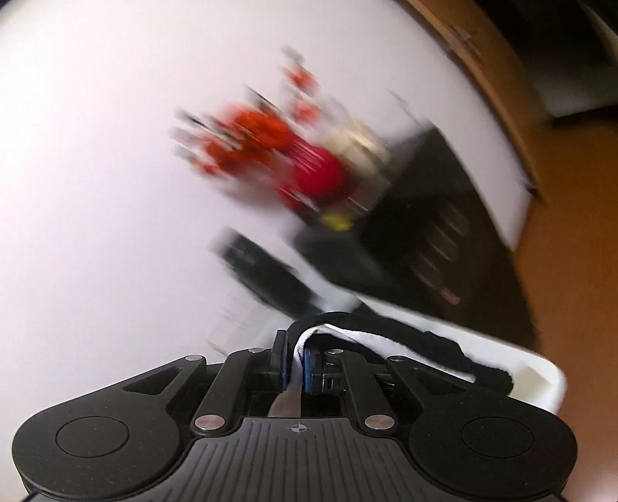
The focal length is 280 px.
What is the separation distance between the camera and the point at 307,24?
2.170 feet

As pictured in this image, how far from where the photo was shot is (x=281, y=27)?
64.1 cm

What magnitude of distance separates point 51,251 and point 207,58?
647 millimetres

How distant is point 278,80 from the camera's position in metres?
0.661

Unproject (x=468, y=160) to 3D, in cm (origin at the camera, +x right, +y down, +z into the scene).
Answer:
(63.7, -39.8, 88.1)

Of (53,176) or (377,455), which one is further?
(53,176)

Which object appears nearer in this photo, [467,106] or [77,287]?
[77,287]

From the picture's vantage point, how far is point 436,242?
501 millimetres

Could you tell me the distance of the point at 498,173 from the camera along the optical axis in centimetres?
95.2

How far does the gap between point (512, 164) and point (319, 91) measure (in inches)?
38.40

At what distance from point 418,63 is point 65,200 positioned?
1.203 meters

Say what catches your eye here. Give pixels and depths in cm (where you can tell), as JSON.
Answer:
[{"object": "trousers", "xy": [386, 332]}, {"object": "black appliance", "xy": [417, 232], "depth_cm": 48.0}]

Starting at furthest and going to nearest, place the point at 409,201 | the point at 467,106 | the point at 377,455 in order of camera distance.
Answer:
the point at 467,106 → the point at 409,201 → the point at 377,455

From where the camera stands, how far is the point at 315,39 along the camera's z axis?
2.212 ft

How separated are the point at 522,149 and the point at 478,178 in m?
0.354

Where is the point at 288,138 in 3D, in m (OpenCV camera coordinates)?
(-0.016, -0.270, 0.566)

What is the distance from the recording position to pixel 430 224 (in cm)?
49.1

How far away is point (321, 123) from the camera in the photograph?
705 millimetres
